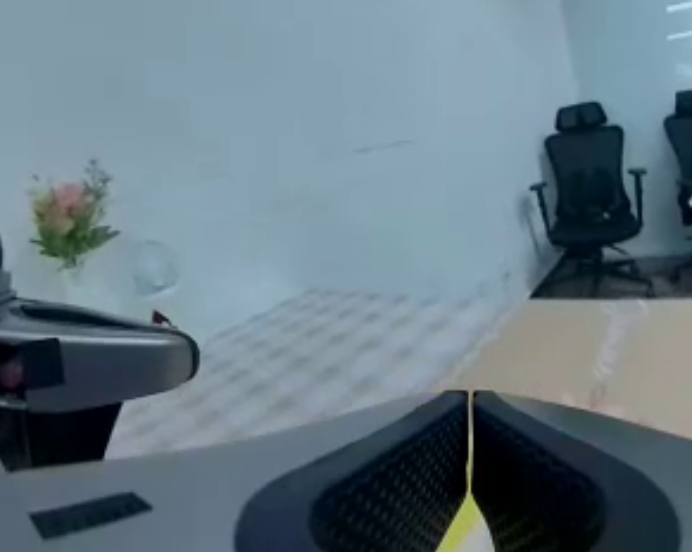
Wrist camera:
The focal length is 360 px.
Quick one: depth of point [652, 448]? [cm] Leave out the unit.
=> 5.7
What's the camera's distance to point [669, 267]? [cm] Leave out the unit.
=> 166.0
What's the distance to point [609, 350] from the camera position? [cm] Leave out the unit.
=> 32.1
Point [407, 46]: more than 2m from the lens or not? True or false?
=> False.
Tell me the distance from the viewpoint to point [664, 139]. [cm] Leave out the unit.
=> 152.0
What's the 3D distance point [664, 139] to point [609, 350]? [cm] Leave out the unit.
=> 225.8
